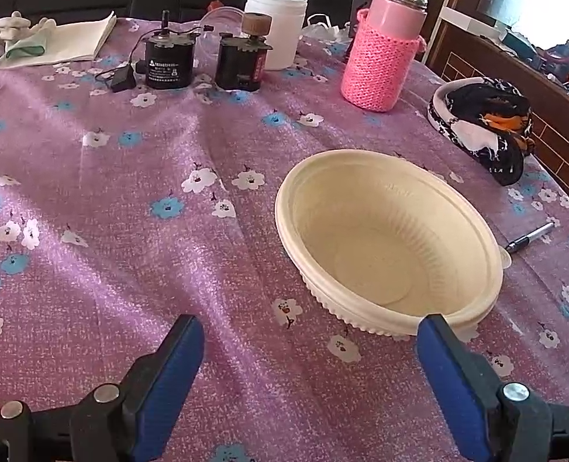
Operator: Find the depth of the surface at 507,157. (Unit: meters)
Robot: Roughly 0.355 m.
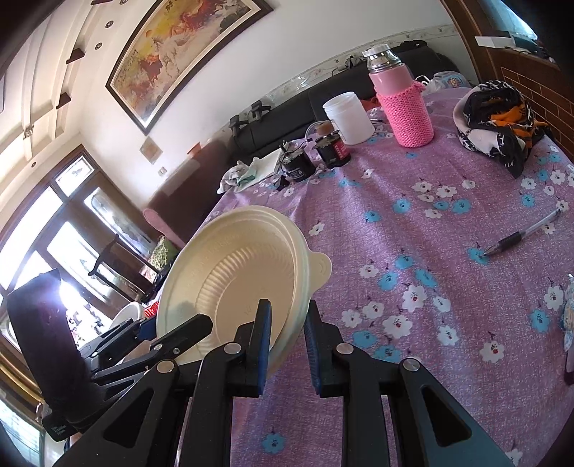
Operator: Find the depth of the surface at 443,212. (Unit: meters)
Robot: Roughly 0.200 m.
